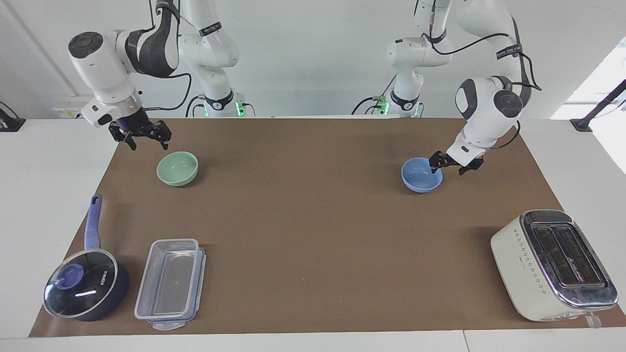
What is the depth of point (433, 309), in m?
0.82
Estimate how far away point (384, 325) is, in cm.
79.5
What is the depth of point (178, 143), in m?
1.16
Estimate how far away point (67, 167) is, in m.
1.08
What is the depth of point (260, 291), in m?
0.84
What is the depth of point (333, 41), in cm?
164.4
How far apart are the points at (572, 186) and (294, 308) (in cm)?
106.9
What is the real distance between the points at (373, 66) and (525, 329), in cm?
145.4
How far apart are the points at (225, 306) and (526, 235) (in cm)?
81.9
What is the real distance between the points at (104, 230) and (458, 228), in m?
1.12
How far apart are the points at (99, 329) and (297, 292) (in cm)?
51.8
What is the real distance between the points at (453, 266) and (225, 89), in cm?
106.7
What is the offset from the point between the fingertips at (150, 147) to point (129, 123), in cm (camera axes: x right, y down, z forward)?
2.2, -4.9, -13.6
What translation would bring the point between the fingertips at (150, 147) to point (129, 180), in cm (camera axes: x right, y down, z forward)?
-15.7, 10.0, 15.3
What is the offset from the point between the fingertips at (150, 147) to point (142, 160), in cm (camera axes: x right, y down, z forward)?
-14.1, 2.5, 20.8
